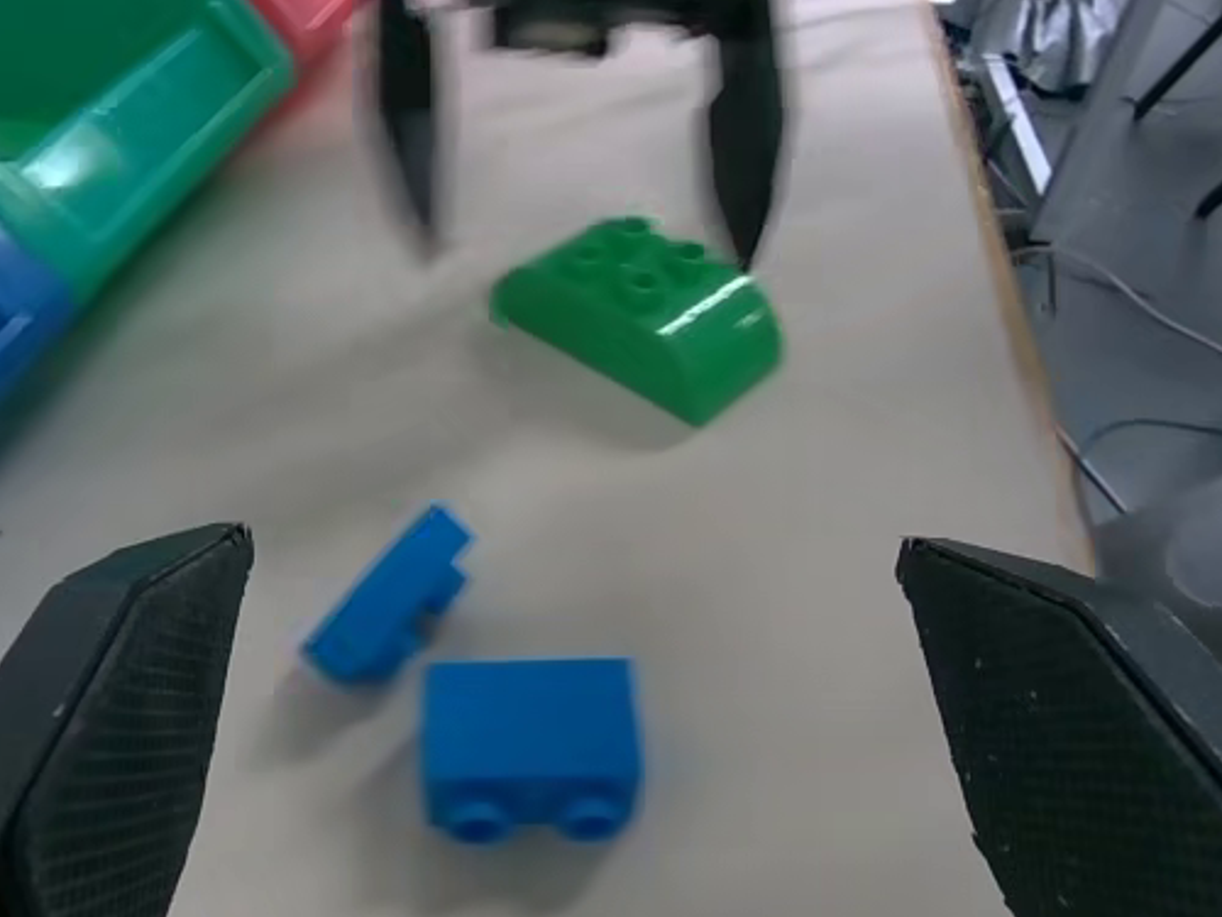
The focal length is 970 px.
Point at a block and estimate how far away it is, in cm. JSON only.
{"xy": [526, 742], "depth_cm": 13.6}
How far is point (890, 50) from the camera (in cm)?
35.1
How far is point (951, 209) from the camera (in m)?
0.27
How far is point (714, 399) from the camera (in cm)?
20.5
